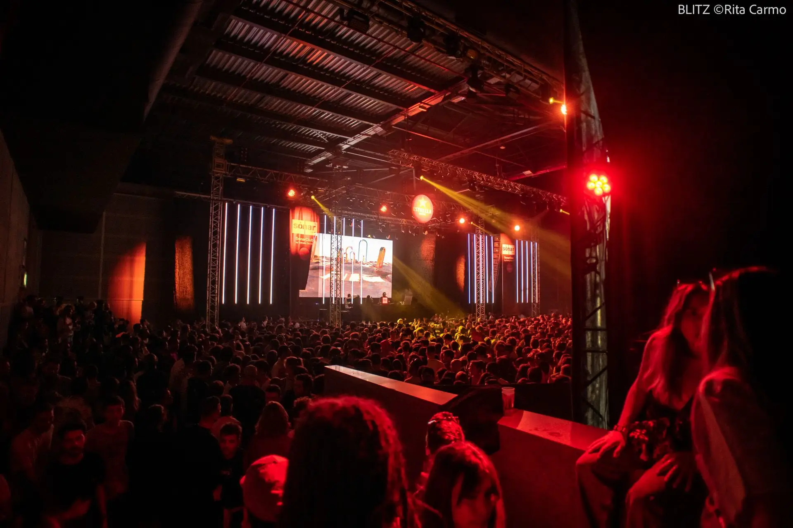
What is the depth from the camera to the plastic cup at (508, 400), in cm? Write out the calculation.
Edge pixels: (508, 386), (508, 410)
True size parallel to the image plane ≈ 15.2 cm
Size in the image = 410 - 386 = 24 px
Focal length ≈ 460 px
Depth = focal length * true size / size in the image = 460 * 15.2 / 24 = 291.3 cm
